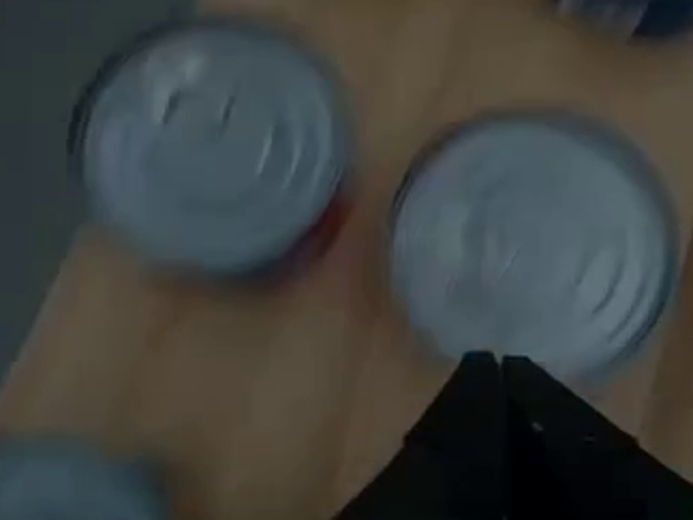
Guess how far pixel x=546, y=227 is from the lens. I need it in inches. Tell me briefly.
Looks like 7.7 in.
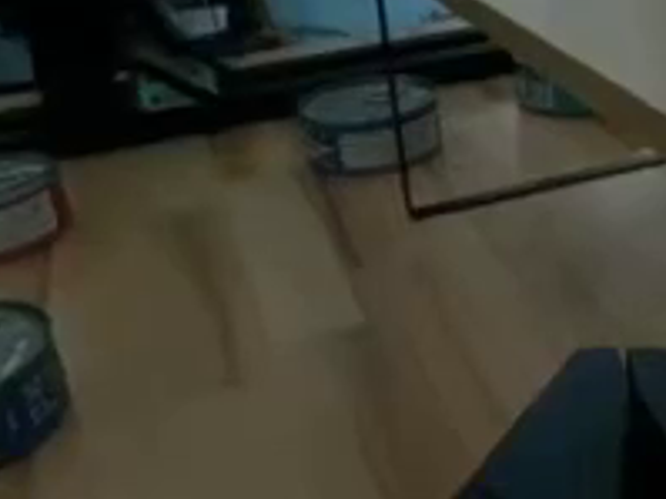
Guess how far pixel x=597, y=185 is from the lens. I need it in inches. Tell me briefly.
Looks like 22.3 in.
